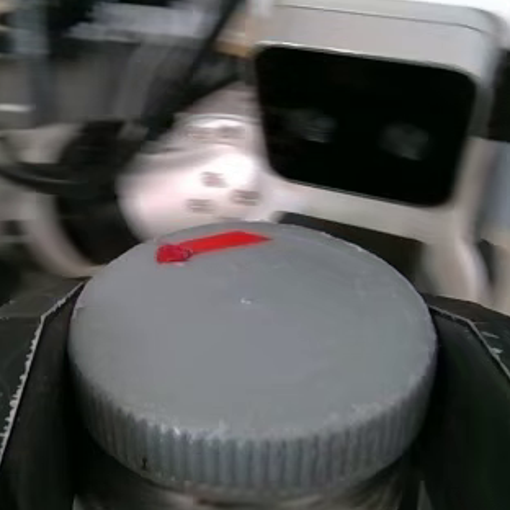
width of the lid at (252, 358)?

0.043 meters.

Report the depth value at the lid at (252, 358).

0.077 meters.

